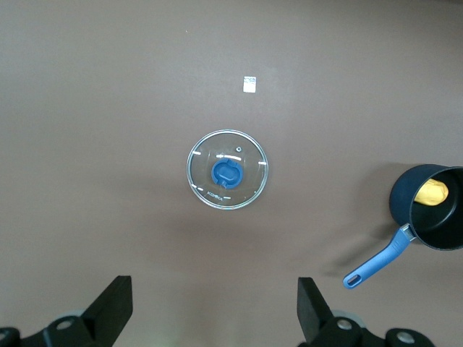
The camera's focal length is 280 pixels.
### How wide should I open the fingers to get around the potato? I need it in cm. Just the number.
6.1

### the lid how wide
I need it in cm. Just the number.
17.1

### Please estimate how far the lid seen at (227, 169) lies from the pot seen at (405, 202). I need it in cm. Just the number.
36.3

